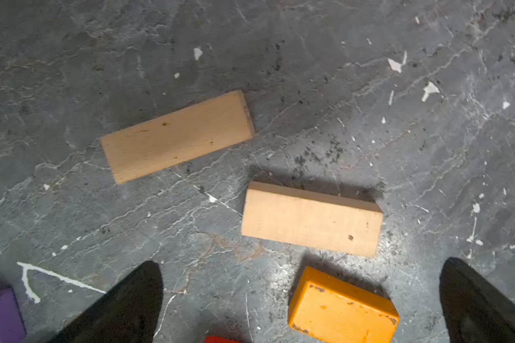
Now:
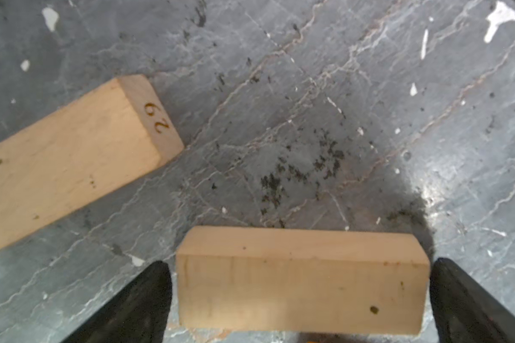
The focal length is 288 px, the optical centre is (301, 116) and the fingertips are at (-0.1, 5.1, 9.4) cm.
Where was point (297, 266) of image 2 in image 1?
[312, 205]
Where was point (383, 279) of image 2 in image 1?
[357, 219]
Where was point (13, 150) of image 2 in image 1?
[174, 118]
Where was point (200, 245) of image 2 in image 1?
[259, 187]
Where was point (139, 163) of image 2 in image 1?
[239, 136]
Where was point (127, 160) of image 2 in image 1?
[233, 134]
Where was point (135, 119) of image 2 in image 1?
[242, 113]
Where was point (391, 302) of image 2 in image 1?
[360, 234]
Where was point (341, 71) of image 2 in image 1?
[346, 104]
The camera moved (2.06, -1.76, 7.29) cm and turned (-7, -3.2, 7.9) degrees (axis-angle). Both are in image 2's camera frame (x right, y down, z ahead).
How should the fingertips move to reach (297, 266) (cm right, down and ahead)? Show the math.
Match in image 1: (312, 205)
Lens distortion: small
With the camera's turn undone = (312, 205) rotated by (7, 3.2, -7.9) degrees = (337, 165)
Disparity in y = 165 − 266 = -101 px
Pixels from centre = 165 − 116 = 49 px
Depth = (focal length × move down − pixels from centre × move ahead) / disparity = (288 × (-1.76) − 49 × 7.29) / (-101) = (-506.88 − 357.21) / (-101) = -864.09 / (-101) = 8.6 cm
Right of the camera ≈ -0.1 cm
Down from the camera ≈ 4.2 cm
Offset = (right, down, depth) − fingertips = (-0.1, 4.2, 8.6) − (-0.1, 5.1, 9.4) = (0.0, -0.9, -0.8) cm
Would the fingertips close on that exact spot? maybe
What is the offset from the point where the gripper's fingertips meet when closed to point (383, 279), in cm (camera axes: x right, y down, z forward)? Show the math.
Match in image 1: (357, 219)
Lens distortion: small
With the camera's turn undone = (357, 219) rotated by (7, 3.2, -7.9) degrees = (383, 173)
Disparity in y = 173 − 279 = -106 px
Pixels from centre = 173 − 116 = 57 px
Depth = (focal length × move down − pixels from centre × move ahead) / disparity = (288 × (-1.76) − 57 × 7.29) / (-106) = (-506.88 − 415.53) / (-106) = -922.41 / (-106) = 8.7 cm
Right of the camera ≈ 2.5 cm
Down from the camera ≈ 4.6 cm
Offset = (right, down, depth) − fingertips = (2.5, 4.6, 8.7) − (-0.1, 5.1, 9.4) = (2.6, -0.5, -0.7) cm
Would the fingertips close on that exact spot? maybe
